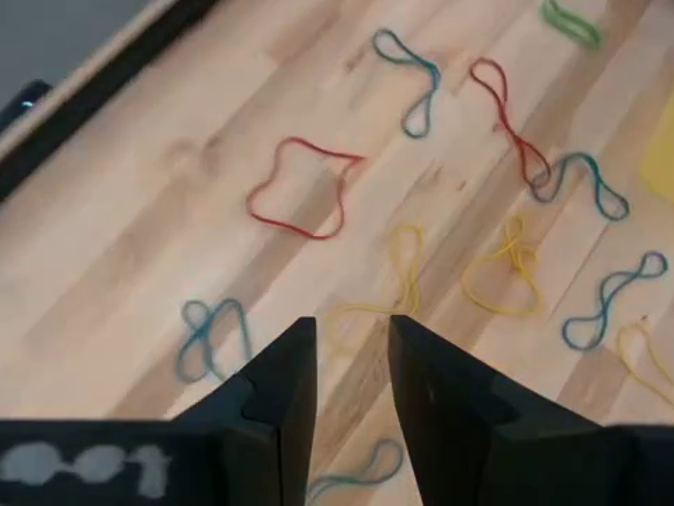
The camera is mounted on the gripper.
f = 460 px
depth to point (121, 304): 0.374 meters.
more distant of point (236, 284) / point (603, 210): Point (603, 210).
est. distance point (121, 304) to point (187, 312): 0.055 meters.
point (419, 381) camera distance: 0.085 meters.
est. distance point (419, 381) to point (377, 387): 0.320 meters.
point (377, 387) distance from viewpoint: 0.392 meters.
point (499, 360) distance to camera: 0.414 meters.
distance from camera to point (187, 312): 0.381 meters.
